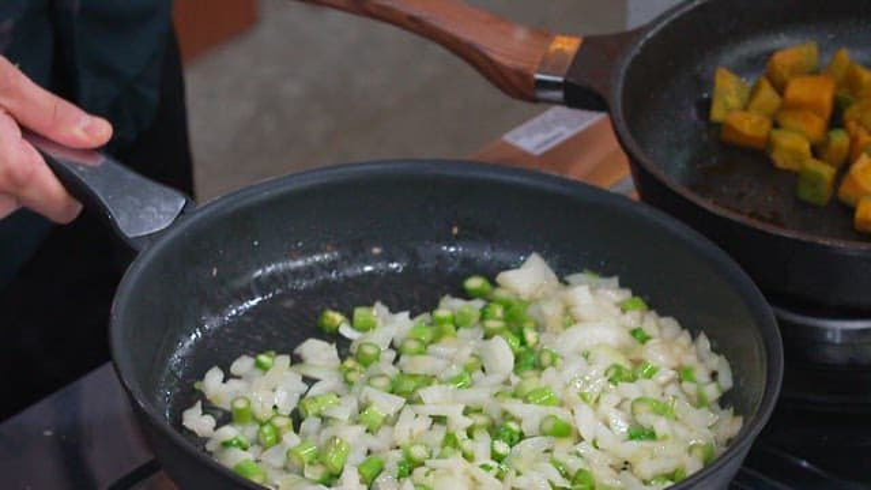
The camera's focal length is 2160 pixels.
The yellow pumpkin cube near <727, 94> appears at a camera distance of 100.2 cm.
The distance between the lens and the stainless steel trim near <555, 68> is 96.3 cm.
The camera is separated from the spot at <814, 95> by 98.4 cm.
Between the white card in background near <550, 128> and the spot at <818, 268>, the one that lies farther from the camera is the white card in background near <550, 128>.
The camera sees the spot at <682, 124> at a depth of 101.2 cm.
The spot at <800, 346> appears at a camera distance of 89.5 cm.
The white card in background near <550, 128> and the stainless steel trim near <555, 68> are 11.5 cm apart.
